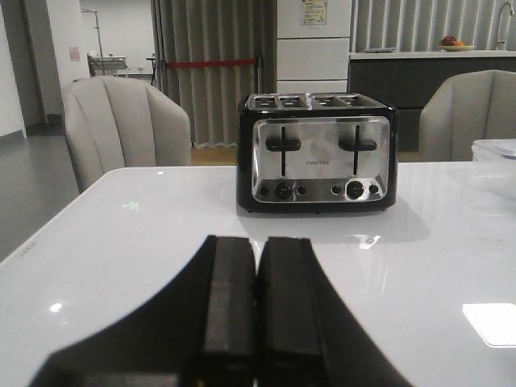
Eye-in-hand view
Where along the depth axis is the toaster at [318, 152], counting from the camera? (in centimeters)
Approximately 62.4 centimeters.

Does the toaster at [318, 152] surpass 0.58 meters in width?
no

